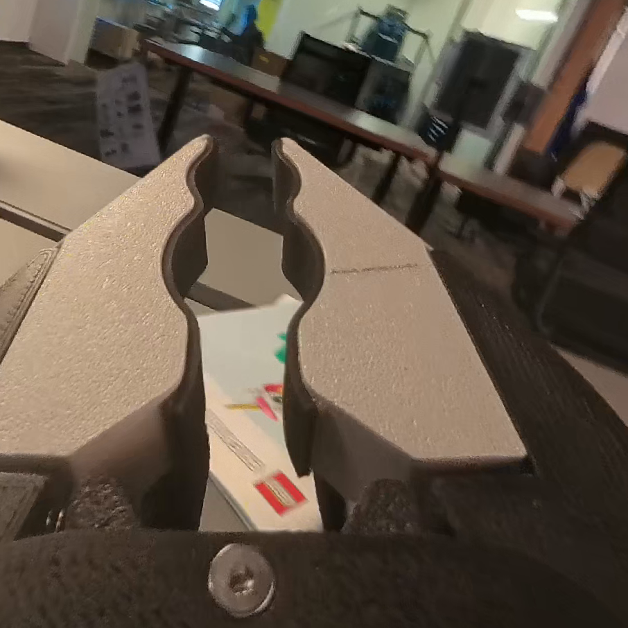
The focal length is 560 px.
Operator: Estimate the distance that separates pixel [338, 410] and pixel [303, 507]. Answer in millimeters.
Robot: 162 millimeters
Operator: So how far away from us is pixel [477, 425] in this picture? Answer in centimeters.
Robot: 7.5 centimeters
